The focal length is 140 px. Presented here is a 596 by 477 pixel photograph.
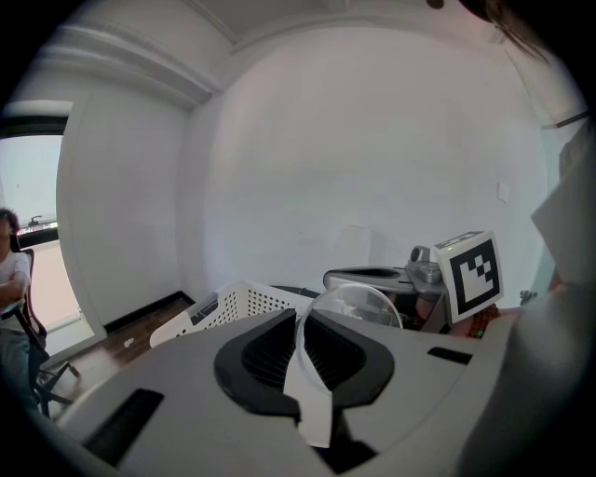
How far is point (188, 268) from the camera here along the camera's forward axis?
110.8 centimetres

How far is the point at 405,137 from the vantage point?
17.28 inches

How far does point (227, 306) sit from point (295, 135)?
75.3 centimetres

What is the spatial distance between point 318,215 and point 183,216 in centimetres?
114.0

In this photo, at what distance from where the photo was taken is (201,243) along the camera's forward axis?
3.162 ft

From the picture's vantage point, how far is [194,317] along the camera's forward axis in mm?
216

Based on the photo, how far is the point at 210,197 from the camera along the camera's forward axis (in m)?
0.852

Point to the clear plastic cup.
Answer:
(358, 305)

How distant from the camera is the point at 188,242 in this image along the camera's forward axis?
103.4 centimetres

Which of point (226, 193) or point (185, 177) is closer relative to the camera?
point (226, 193)

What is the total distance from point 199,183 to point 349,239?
3.516 feet

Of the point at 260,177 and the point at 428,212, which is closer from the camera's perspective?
the point at 428,212

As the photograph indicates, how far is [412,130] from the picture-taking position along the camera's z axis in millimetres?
420

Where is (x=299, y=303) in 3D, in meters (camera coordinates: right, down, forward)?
(0.002, 0.154, 0.316)

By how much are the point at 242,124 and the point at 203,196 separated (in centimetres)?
55.4

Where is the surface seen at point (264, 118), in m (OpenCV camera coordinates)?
(-0.193, -0.671, 0.636)

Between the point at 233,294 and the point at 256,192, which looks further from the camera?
the point at 256,192

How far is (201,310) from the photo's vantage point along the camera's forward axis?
23.4cm
